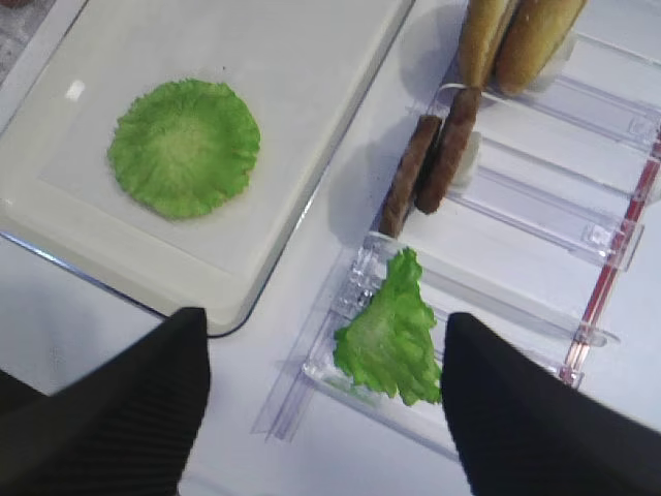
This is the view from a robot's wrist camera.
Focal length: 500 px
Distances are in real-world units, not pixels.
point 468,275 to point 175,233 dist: 23.1 centimeters
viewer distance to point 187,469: 37.0 centimeters
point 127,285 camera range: 39.8 centimeters
